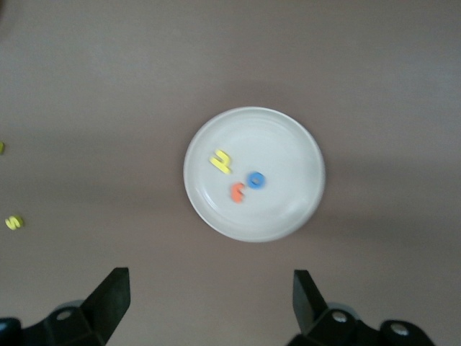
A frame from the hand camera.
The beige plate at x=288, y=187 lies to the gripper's right.
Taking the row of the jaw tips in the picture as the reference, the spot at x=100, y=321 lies below it.
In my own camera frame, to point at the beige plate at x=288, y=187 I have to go up.
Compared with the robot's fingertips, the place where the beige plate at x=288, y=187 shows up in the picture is higher.
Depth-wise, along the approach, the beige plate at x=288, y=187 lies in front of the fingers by 9.9in.
